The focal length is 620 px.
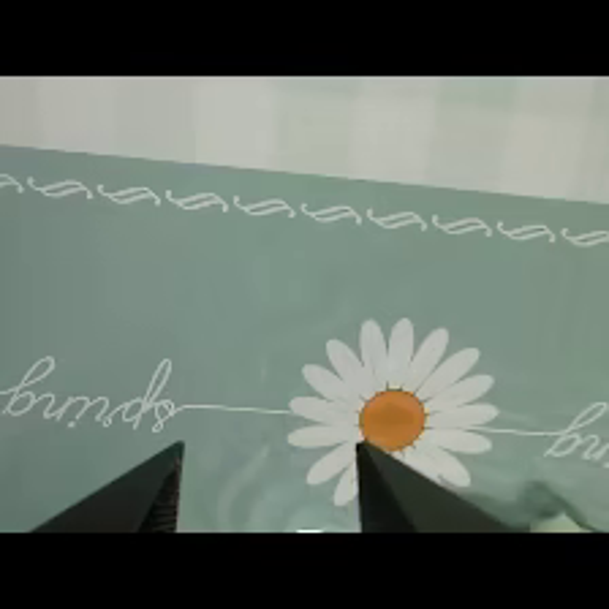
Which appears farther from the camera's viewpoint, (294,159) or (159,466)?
(294,159)

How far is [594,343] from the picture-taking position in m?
0.350

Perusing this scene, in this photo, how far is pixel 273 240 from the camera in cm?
33.0

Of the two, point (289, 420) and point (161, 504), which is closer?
point (161, 504)

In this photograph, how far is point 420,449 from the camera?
36.4cm

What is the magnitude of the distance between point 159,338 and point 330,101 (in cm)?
15.2

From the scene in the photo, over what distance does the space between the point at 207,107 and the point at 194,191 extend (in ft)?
0.137

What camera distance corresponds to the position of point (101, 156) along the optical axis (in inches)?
12.43

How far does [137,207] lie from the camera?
1.061 ft

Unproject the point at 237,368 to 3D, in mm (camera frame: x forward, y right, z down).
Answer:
(349, -15, 16)

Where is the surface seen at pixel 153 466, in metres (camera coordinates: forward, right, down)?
(0.172, -0.030, 0.035)

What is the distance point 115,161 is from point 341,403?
17.8 centimetres

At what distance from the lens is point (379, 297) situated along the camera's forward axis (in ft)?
1.115

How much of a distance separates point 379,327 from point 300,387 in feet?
0.181

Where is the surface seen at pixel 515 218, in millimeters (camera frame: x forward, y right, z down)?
(330, 132, -64)

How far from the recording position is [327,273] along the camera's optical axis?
335mm

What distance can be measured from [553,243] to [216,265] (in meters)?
0.180

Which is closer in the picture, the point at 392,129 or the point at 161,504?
the point at 161,504

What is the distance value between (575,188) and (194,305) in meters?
0.209

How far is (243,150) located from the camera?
317 millimetres

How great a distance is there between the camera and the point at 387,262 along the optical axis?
1.098 ft
